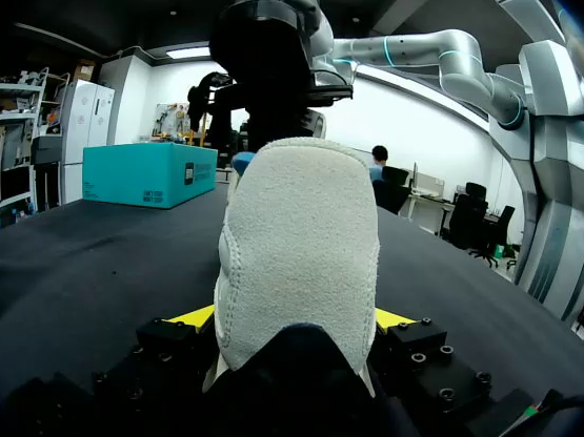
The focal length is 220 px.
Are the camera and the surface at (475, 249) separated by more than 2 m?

yes

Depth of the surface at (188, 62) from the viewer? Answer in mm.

approx. 2694 mm

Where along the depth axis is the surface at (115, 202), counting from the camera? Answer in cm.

approx. 39.6 cm

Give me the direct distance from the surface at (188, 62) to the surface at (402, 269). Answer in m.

approx. 4.033 m

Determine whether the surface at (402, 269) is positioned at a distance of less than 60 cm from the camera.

yes

